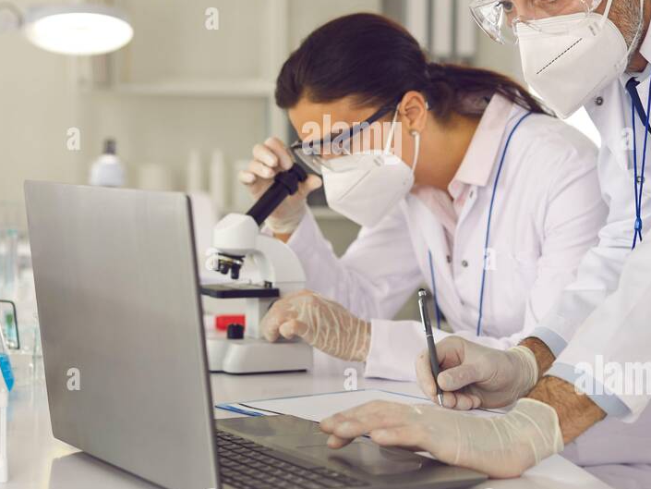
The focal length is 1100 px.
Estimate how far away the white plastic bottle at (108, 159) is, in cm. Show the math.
Edge pixels: (107, 138), (107, 186)
Real size ≈ 16.7 cm
Apparent size = 186 − 138 = 48 px
Distance from the camera = focal length × real size ÷ apparent size = 1100 × 16.7 ÷ 48 = 382.7 cm
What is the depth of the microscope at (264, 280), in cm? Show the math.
Edge pixels: (298, 159), (302, 371)
Real size ≈ 34.5 cm
Apparent size = √((302 − 298)² + (371 − 159)²) = 212 px
Distance from the camera = focal length × real size ÷ apparent size = 1100 × 34.5 ÷ 212 = 179.0 cm
